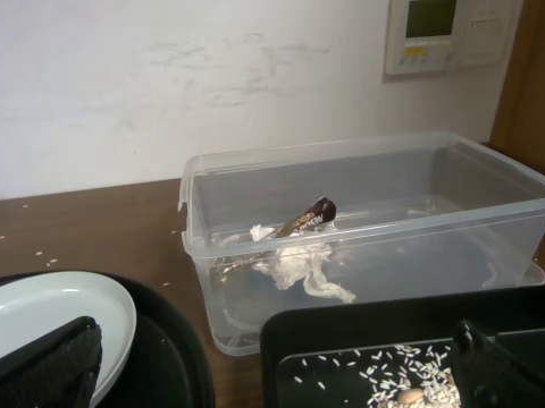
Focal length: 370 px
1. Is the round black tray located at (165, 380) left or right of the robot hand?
Left.
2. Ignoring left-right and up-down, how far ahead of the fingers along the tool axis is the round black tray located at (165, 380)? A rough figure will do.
13 centimeters ahead.
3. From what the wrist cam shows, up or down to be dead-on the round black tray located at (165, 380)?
Move down in the image.
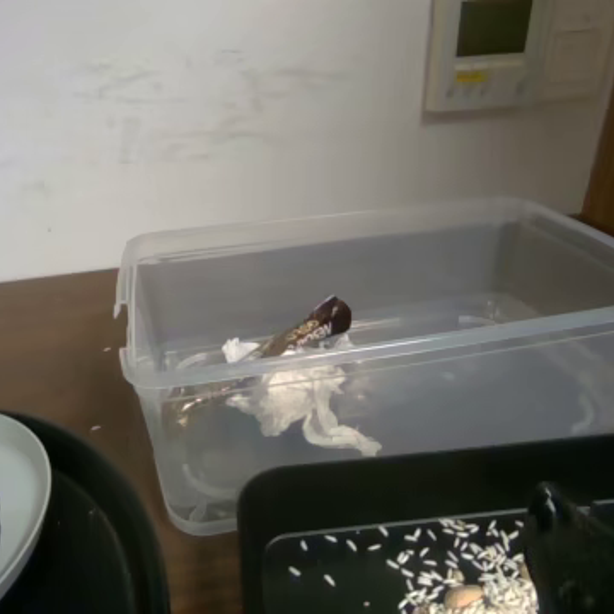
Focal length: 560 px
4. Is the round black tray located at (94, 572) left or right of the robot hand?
Left.
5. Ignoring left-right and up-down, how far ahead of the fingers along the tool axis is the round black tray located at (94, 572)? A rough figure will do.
13 centimeters ahead.
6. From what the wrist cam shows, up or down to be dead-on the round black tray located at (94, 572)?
Move down in the image.
